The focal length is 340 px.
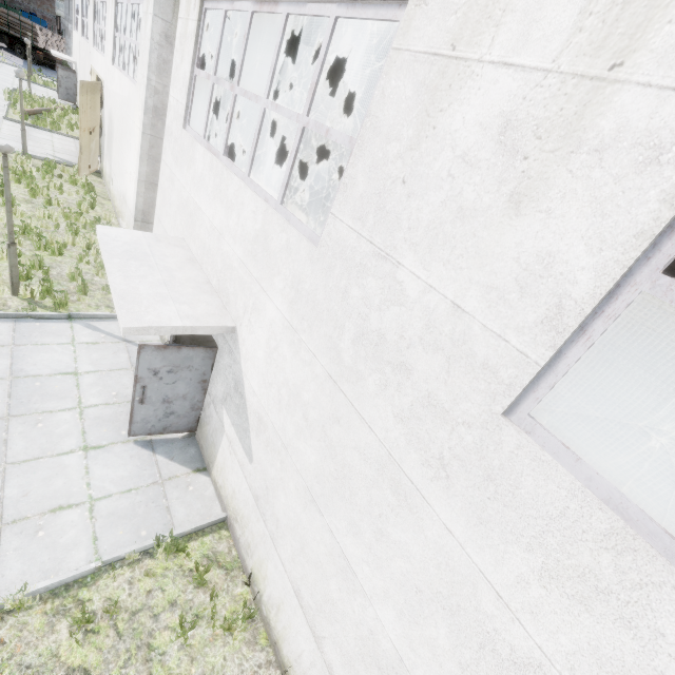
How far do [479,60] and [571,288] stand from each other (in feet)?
5.33

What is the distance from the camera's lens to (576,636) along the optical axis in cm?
189

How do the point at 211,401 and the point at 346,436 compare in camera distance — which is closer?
the point at 346,436

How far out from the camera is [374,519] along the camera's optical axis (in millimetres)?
3064

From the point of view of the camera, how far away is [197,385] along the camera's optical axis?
614 centimetres

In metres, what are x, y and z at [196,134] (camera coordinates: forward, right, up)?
(6.49, -2.71, 3.90)

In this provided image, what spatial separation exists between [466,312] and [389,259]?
0.84 meters

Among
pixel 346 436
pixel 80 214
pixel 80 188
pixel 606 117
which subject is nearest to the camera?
pixel 606 117

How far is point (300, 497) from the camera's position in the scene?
157 inches

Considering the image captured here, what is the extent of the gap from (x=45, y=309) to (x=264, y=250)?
23.4ft

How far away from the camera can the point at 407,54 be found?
104 inches

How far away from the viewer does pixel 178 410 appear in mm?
6332

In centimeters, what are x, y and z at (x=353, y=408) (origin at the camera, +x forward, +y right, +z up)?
(324, 16, -68)

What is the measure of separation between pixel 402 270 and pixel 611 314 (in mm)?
1397

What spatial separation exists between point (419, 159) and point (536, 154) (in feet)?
2.85

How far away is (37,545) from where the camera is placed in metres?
4.59

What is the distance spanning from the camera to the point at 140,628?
432 cm

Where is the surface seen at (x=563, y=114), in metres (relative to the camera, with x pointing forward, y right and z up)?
(1.87, 1.25, 1.23)

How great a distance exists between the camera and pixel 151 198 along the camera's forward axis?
10945 mm

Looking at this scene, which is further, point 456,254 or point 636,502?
point 456,254

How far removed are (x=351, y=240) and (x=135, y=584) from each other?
541 cm

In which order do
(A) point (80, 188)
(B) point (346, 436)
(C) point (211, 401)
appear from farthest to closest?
1. (A) point (80, 188)
2. (C) point (211, 401)
3. (B) point (346, 436)

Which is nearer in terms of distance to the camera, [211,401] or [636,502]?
[636,502]
